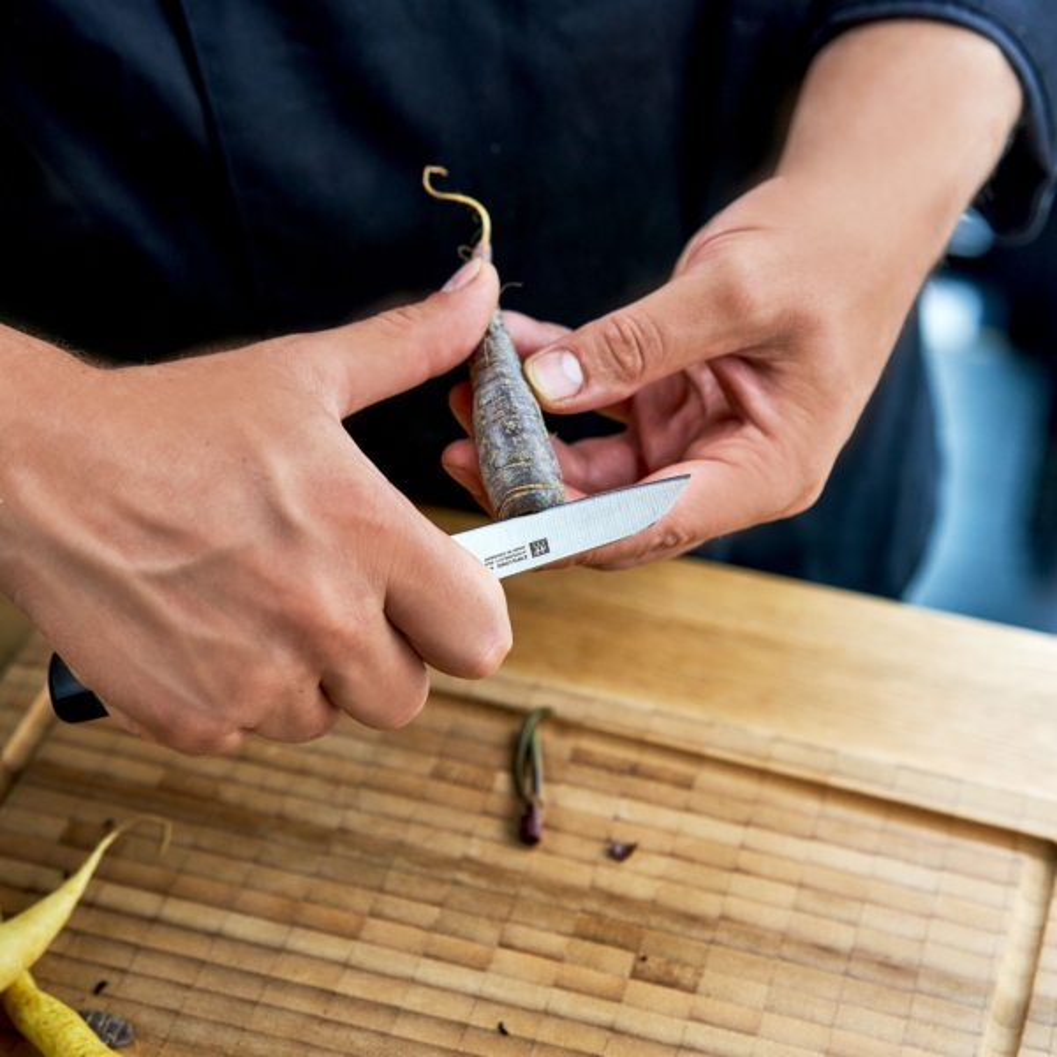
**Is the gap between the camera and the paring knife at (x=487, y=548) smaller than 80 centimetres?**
Yes.

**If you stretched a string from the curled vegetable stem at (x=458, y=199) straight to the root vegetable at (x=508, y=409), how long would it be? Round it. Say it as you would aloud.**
Nine centimetres.

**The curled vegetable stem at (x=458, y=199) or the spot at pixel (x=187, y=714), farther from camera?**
The curled vegetable stem at (x=458, y=199).

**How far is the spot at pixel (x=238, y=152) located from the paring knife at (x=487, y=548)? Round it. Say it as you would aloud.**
Eighteen centimetres.

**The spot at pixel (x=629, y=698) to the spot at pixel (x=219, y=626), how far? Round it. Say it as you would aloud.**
Eighteen centimetres.

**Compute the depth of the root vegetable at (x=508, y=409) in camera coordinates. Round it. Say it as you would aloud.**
Fifty-two centimetres.

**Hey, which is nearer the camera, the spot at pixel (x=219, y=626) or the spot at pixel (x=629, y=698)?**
The spot at pixel (x=219, y=626).

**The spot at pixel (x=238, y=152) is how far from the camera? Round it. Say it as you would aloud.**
Fifty-seven centimetres.

